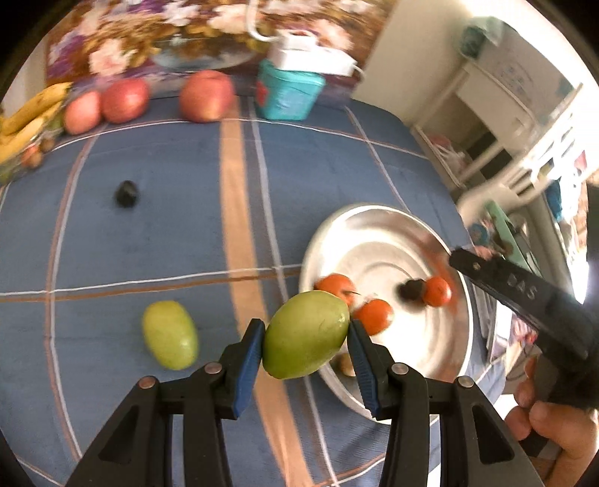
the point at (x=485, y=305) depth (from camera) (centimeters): 29.8
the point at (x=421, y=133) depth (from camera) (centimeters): 48.4
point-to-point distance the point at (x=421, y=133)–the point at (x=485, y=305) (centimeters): 45.5
